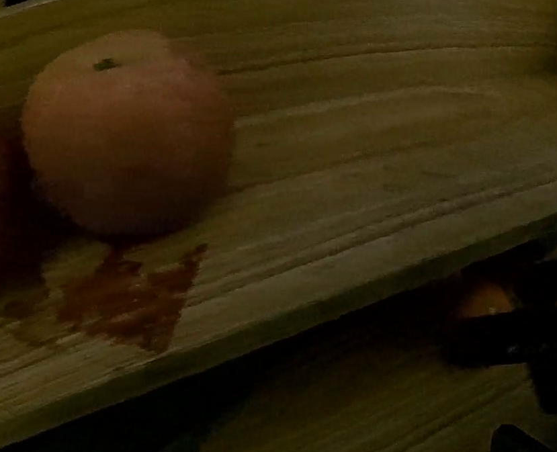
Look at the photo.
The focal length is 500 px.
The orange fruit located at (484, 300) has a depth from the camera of 0.188 m.
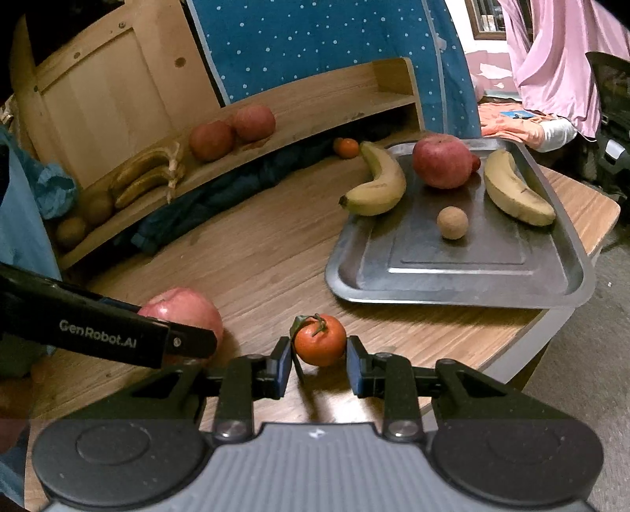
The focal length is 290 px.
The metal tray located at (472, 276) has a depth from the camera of 0.188 m.
